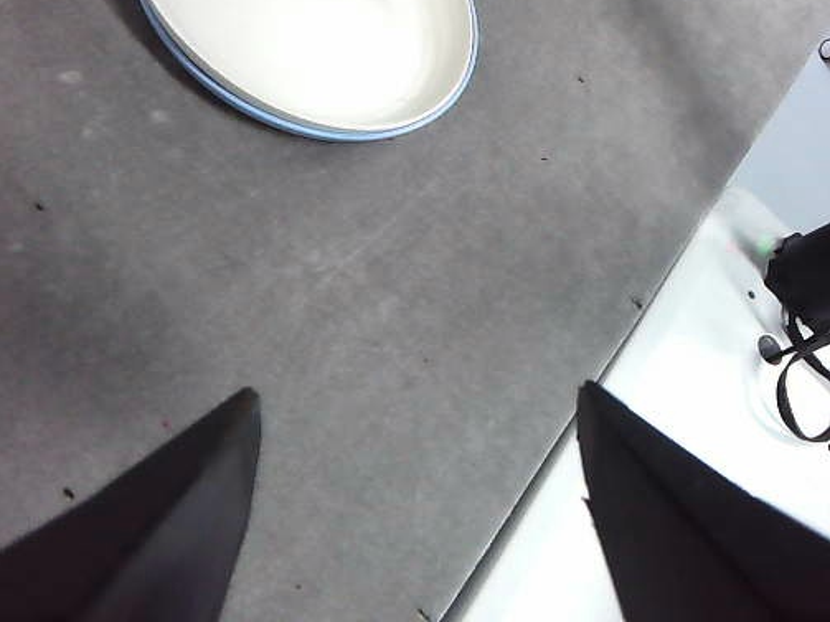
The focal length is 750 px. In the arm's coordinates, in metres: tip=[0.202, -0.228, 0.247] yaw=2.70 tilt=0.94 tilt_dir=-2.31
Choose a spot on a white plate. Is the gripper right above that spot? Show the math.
White plate: pixel (327, 23)
Where the gripper would land: (217, 561)
Gap right in the picture ≈ 0.023 m
Gap up in the picture ≈ 0.288 m
Picture right, in the arm's axes = (cos(yaw), sin(yaw)) = (cos(2.70), sin(2.70)) = (-0.904, 0.427)
Picture up, in the arm's axes = (-sin(yaw), cos(yaw)) = (-0.427, -0.904)
Move = gap right × picture right + gap up × picture up = 0.023 × (-0.904, 0.427) + 0.288 × (-0.427, -0.904) = (-0.144, -0.251) m
Goal = tip + move = (0.202, -0.228) + (-0.144, -0.251) = (0.058, -0.479) m
Distance to move = √((-0.144)² + (-0.251)²) = 0.289 m
Lined up (within 0.02 m)? 0.289 ≥ 0.02, so no
